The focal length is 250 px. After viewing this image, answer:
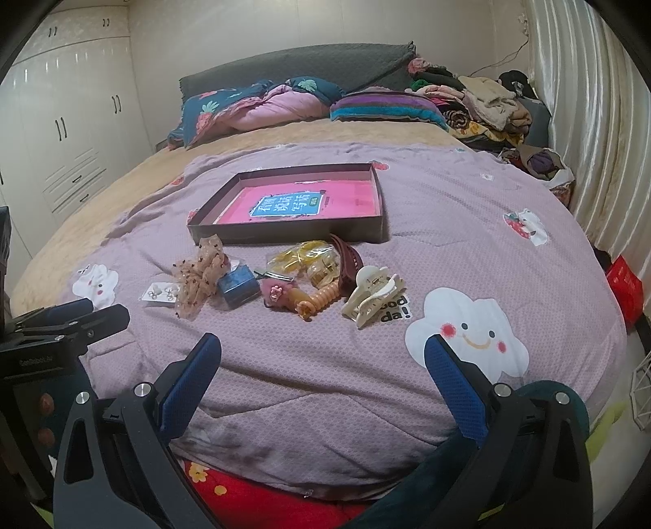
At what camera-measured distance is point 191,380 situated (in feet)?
0.259

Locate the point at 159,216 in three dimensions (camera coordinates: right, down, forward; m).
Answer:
(-0.382, -0.118, 0.483)

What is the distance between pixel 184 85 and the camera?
165.4 centimetres

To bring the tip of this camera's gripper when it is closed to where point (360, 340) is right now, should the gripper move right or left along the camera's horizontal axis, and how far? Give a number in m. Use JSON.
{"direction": "right", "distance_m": 0.035}

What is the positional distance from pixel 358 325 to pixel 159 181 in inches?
37.07

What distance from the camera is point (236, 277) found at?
0.920 feet

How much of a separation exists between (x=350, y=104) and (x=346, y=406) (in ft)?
4.414

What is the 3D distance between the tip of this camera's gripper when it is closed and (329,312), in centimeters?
13.3

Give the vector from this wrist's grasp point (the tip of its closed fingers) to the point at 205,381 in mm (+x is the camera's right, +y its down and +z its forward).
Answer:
(-52, 13, -38)

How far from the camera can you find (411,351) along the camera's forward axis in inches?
8.55

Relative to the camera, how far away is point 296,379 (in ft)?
0.687

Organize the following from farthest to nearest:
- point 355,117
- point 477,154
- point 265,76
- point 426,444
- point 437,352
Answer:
point 265,76
point 355,117
point 477,154
point 426,444
point 437,352

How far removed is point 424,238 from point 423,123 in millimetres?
1080

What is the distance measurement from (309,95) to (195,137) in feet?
2.353

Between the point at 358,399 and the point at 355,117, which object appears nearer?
the point at 358,399

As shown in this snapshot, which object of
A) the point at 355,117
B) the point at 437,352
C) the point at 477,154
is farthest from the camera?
the point at 355,117

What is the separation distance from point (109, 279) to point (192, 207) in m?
0.239

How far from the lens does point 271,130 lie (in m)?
1.152

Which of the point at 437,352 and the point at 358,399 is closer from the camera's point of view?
the point at 437,352

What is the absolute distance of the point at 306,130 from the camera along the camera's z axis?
40.45 inches

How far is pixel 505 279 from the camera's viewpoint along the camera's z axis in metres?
0.257

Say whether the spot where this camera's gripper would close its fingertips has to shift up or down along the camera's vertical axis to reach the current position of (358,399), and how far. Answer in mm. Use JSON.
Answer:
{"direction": "down", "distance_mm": 81}

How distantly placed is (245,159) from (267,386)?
26.47 inches

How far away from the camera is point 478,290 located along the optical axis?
0.251 meters

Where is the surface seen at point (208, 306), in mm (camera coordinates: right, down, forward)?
(-135, 46, 272)

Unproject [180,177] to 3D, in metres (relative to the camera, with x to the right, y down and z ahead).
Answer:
(-0.420, -0.265, 0.616)

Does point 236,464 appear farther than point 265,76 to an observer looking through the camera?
No
